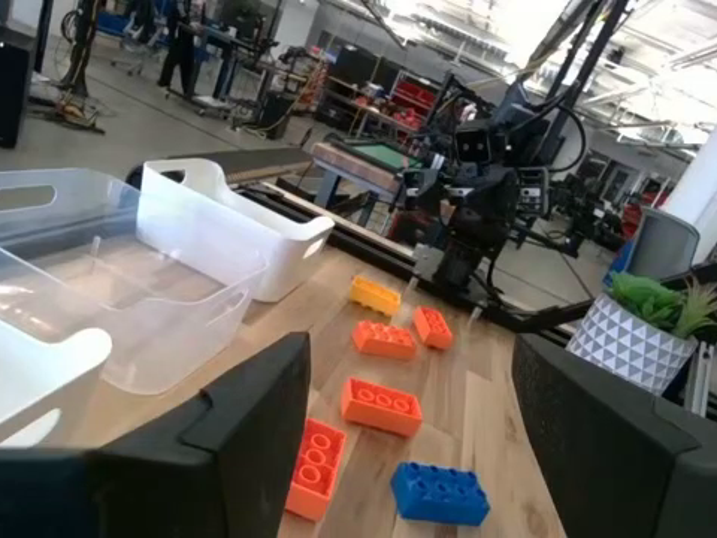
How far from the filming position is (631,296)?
0.613 meters

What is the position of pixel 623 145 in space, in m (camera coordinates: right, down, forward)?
(2.376, -1.103, 4.231)

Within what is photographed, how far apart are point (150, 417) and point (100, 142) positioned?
3.720 m

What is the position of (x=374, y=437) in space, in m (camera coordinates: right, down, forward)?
(0.013, 0.134, 0.383)

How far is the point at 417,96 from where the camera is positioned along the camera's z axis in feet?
14.672

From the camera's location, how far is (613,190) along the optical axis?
13.990ft

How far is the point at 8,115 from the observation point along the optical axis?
2861mm

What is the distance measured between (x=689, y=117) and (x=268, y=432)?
534.2 cm

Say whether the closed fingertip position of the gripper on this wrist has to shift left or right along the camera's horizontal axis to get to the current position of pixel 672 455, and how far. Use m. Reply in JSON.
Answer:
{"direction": "right", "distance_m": 0.024}

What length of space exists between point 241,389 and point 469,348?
1.864ft

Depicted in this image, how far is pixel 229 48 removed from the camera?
14.828 feet

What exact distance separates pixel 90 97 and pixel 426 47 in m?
3.005

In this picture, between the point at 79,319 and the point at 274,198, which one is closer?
the point at 79,319

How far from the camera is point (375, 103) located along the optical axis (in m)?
4.537

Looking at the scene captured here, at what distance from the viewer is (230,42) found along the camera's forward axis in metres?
4.480

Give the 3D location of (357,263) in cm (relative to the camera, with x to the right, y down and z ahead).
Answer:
(0.0, -0.8, 75.0)

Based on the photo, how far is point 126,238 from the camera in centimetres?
51.8

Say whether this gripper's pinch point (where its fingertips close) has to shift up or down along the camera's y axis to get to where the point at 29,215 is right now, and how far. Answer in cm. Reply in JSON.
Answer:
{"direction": "up", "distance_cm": 6.3}

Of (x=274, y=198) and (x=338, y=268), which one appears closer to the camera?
(x=338, y=268)

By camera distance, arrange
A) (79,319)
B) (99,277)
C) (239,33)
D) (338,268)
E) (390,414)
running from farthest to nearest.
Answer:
(239,33) → (338,268) → (99,277) → (390,414) → (79,319)

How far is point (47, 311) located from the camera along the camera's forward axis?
32.7cm

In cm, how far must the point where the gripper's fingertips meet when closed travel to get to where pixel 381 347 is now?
39.7

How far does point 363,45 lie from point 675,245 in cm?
360.1

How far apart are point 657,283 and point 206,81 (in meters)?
4.746

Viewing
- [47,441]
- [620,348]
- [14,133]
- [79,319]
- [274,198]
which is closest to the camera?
[47,441]

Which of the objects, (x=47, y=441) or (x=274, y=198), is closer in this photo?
(x=47, y=441)

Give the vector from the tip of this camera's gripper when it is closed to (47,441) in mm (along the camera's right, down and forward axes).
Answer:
(-151, 56, 106)
